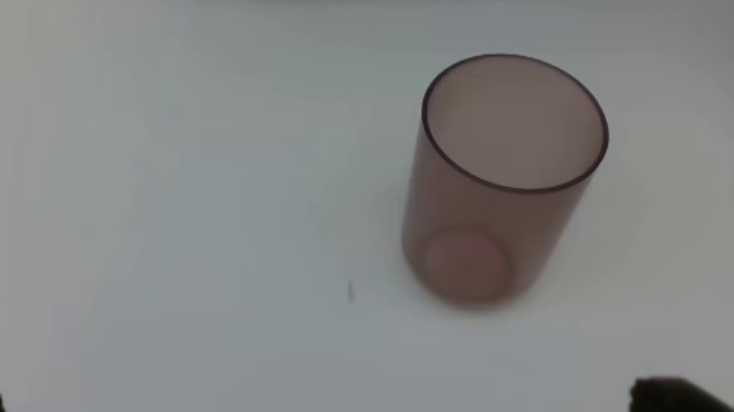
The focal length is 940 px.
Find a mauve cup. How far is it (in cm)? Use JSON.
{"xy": [515, 132], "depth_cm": 38.8}
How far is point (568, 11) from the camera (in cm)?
53.1
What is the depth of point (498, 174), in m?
0.41
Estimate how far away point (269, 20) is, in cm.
51.6
